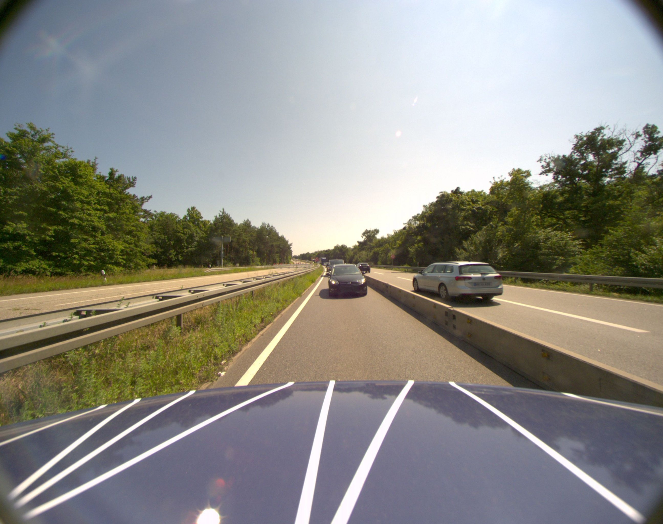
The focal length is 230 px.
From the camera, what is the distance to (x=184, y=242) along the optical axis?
5607 cm

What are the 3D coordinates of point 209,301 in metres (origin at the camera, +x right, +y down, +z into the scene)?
(-2.60, 0.78, 4.90)

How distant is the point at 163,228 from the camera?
179ft

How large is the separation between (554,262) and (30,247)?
35494 mm

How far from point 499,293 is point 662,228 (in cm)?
1325

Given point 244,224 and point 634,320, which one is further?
point 244,224

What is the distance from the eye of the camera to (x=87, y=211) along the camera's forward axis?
61.0 feet

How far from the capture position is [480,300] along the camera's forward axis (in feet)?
21.5

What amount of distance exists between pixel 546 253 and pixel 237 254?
74.0 metres

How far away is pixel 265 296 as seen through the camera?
28.8 feet

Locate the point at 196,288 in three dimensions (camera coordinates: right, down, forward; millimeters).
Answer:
(-7392, 1311, 12636)

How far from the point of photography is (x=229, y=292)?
613cm

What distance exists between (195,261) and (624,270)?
66954 mm

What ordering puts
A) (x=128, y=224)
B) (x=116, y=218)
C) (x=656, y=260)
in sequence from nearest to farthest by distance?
(x=656, y=260)
(x=116, y=218)
(x=128, y=224)

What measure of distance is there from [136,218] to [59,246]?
7.82 m

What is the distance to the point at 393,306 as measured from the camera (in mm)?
8627

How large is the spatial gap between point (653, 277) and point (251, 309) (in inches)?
646

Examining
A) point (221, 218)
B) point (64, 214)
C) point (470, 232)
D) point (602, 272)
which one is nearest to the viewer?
point (602, 272)

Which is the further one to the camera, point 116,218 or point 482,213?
point 482,213

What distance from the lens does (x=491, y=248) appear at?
21.7 m

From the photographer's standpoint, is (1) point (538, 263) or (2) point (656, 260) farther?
(1) point (538, 263)

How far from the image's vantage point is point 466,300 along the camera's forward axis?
7.17m

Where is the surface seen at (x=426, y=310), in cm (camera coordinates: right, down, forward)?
(240, 117, 596)
